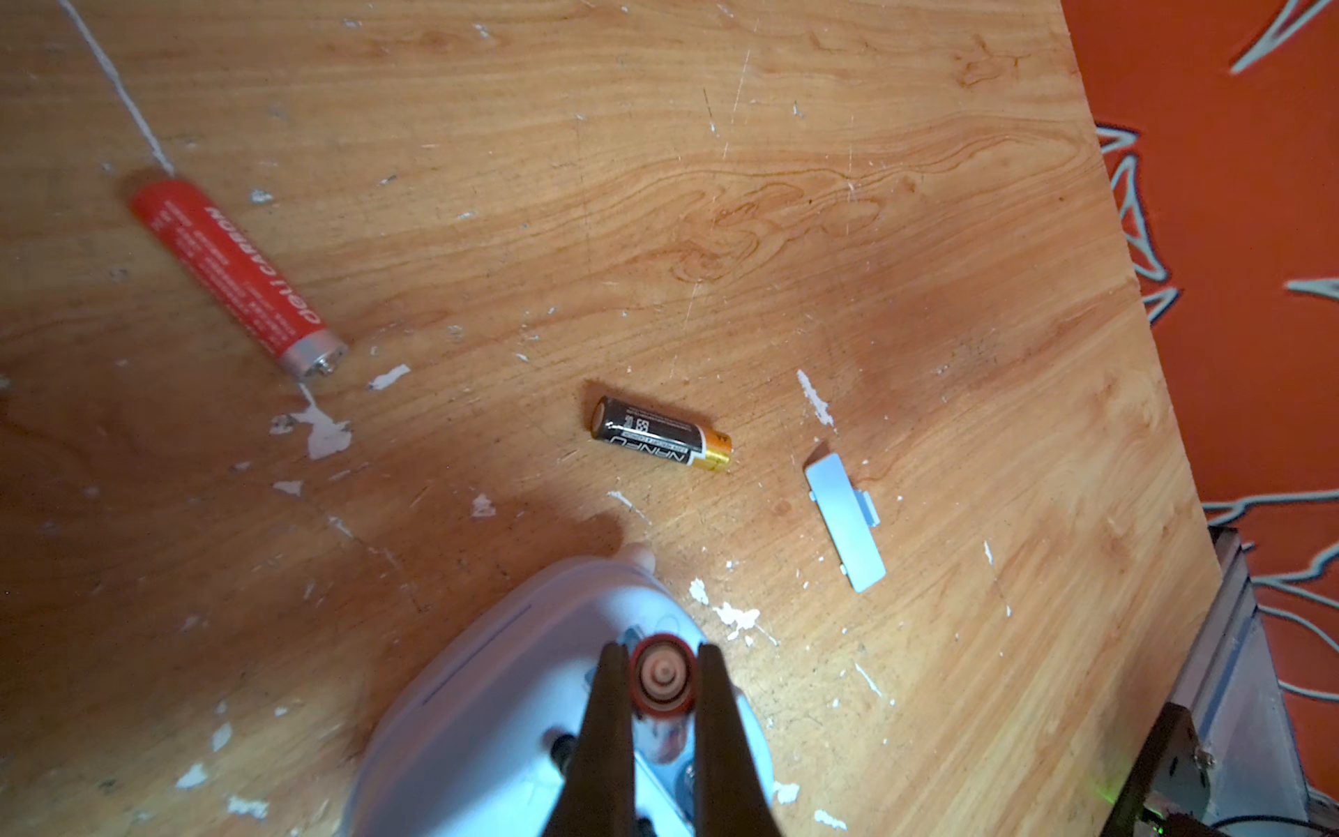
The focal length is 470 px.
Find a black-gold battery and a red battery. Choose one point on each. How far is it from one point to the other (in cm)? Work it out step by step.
Black-gold battery: at (625, 425), depth ~ 15.0 cm
Red battery: at (178, 213), depth ~ 10.5 cm
Difference across the image ~ 10.6 cm
Depth difference = 15.0 - 10.5 = 4.5 cm
Total distance = sqrt(difference across the image**2 + depth difference**2) = sqrt(10.6**2 + 4.5**2) = 11.5 cm
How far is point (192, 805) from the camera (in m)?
0.10
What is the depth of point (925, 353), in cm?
24.8
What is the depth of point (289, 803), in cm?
11.3
